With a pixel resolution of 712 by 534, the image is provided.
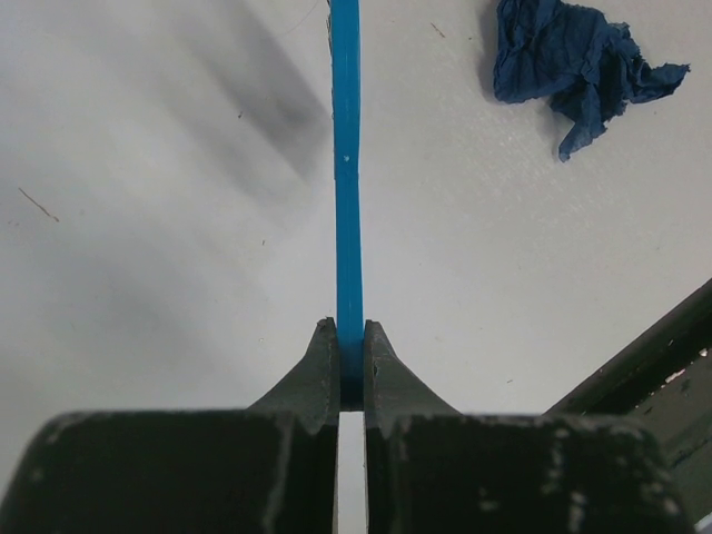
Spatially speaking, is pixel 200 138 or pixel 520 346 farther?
pixel 520 346

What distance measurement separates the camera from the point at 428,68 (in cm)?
24.0

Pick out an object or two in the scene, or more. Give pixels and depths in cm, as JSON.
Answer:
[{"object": "dark blue wad", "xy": [579, 56], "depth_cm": 22.9}]

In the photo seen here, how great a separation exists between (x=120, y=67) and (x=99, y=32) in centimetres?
1.8

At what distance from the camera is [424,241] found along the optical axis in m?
0.27

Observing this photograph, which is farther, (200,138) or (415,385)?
(200,138)

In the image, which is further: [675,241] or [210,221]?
[675,241]

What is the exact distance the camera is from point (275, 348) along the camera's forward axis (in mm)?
273

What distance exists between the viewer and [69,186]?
0.24 m

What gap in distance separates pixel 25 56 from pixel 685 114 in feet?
1.22

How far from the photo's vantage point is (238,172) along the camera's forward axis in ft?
0.80

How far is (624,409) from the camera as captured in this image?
0.31 meters

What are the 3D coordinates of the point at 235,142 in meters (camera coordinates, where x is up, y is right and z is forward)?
(0.071, -0.069, 0.241)

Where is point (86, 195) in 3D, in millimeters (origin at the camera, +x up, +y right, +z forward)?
(42, -153, 240)

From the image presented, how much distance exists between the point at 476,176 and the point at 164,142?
17.9 cm

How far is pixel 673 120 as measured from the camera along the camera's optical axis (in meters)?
0.26

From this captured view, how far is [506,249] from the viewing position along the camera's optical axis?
0.888 ft

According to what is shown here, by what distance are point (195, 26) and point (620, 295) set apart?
0.30m
